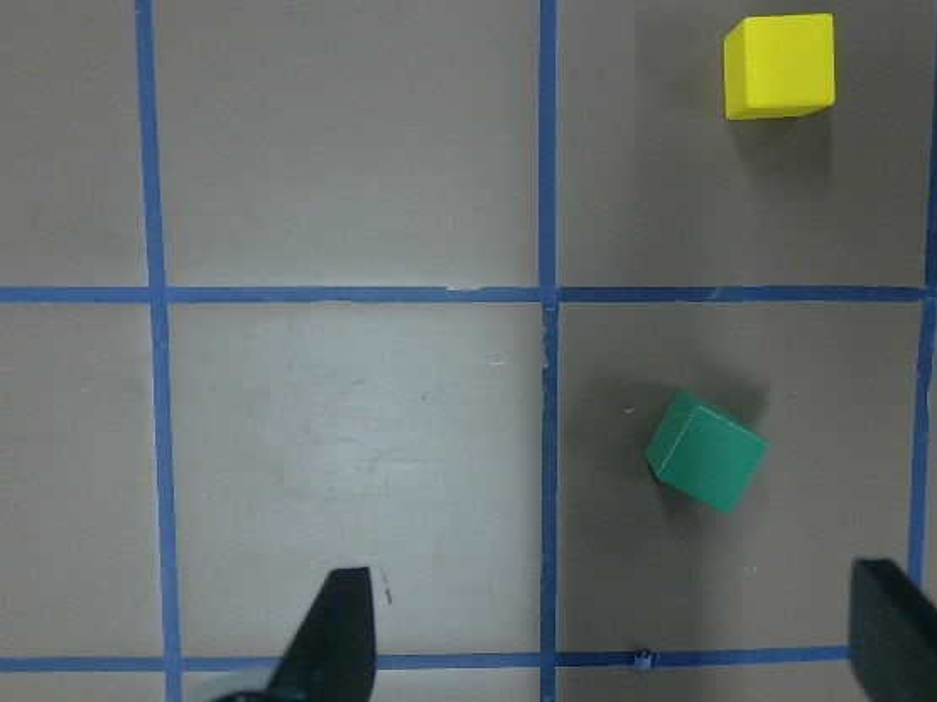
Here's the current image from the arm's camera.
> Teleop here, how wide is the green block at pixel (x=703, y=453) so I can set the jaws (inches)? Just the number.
2.4
